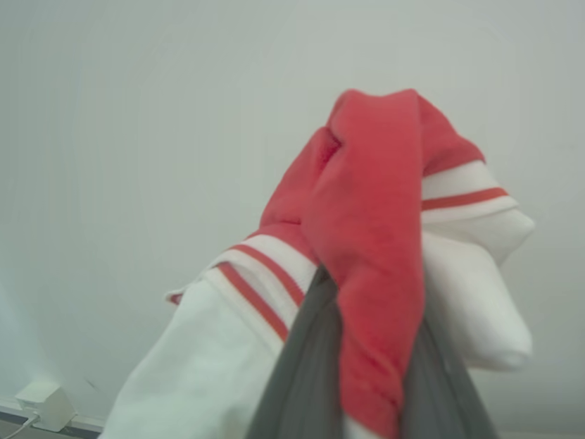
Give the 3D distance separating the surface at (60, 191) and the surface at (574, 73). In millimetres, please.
About 726 millimeters.

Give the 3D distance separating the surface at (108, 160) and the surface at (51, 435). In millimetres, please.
About 661 millimeters.

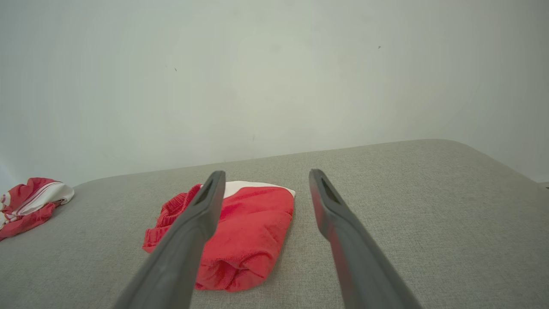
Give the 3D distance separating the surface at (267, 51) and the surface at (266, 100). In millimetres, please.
About 129 millimeters.

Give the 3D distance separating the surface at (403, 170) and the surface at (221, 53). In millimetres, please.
About 548 millimeters.

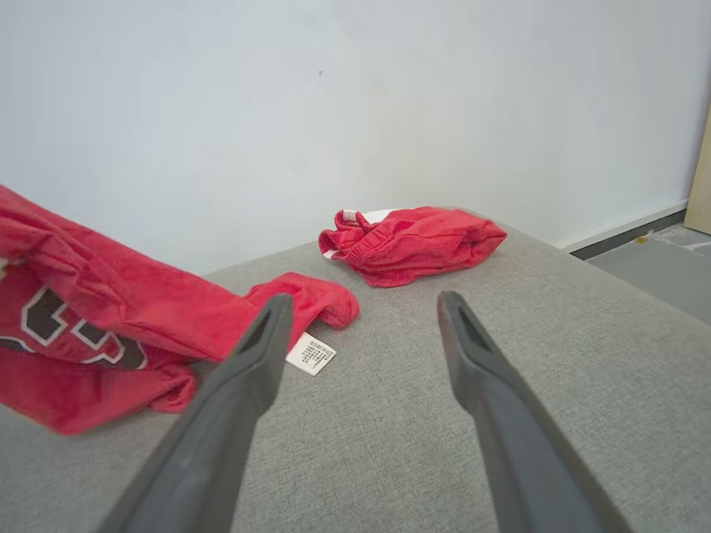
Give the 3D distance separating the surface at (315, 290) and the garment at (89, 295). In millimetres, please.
About 151 millimeters.

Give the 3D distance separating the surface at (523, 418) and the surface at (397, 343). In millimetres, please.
About 204 millimeters.

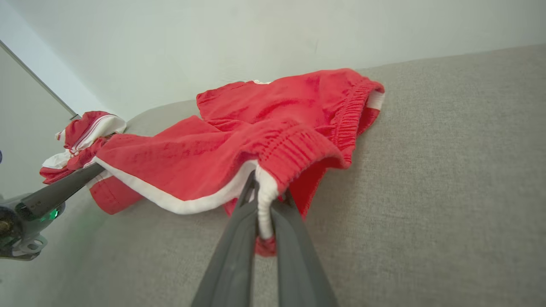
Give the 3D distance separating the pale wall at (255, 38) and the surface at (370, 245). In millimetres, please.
About 540 millimeters.

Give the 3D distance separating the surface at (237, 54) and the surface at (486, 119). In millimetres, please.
About 549 millimeters.

